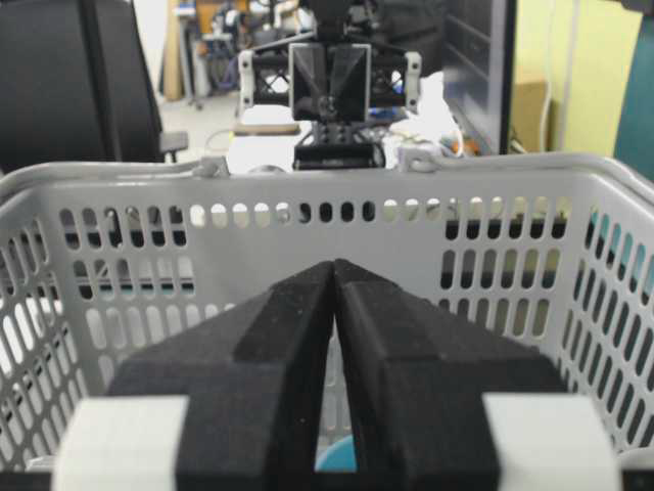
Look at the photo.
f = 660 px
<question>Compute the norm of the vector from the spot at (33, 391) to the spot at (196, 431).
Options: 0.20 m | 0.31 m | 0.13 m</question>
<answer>0.31 m</answer>
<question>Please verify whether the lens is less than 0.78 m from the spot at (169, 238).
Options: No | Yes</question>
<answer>Yes</answer>
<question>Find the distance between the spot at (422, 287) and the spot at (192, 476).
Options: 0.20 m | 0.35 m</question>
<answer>0.35 m</answer>
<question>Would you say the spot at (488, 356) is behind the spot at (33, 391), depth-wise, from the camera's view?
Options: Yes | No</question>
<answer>No</answer>
